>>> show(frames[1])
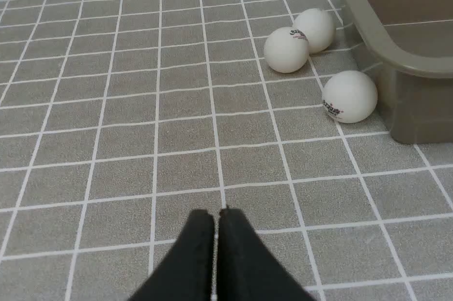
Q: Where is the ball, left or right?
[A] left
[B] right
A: [B]
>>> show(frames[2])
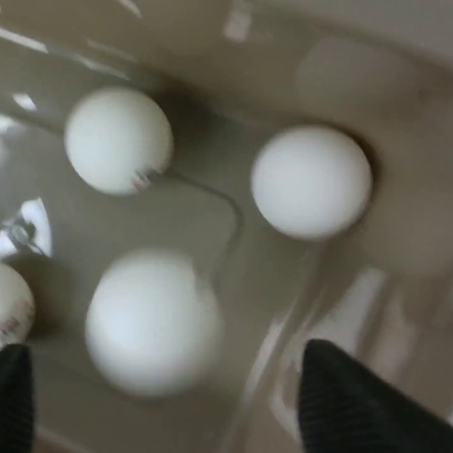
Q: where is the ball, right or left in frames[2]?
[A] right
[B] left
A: [B]
